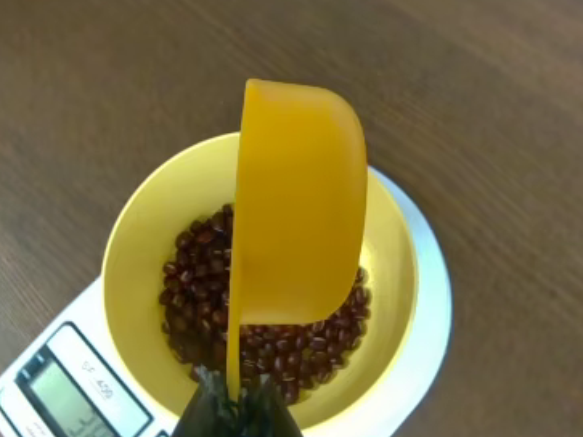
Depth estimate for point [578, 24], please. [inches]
Approx. 13.2 inches.

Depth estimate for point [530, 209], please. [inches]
Approx. 11.5 inches.

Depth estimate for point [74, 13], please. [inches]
Approx. 14.2 inches.

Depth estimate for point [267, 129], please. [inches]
Approx. 4.6 inches.

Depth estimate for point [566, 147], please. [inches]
Approx. 12.0 inches.

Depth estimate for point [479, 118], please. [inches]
Approx. 12.4 inches.

